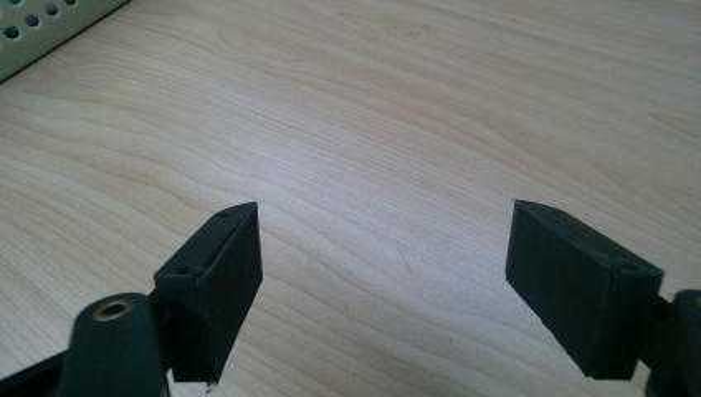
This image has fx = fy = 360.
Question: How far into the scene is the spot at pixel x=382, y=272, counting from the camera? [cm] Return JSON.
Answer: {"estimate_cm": 16.7}

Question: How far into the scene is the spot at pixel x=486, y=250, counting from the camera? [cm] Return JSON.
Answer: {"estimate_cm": 17.2}

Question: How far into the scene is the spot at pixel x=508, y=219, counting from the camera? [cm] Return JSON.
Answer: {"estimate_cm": 18.0}

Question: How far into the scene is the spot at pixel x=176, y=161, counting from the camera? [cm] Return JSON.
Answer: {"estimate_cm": 20.5}

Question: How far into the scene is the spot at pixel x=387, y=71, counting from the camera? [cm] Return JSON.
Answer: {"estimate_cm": 24.1}

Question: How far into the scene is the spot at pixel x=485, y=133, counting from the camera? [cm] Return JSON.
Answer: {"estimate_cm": 21.0}

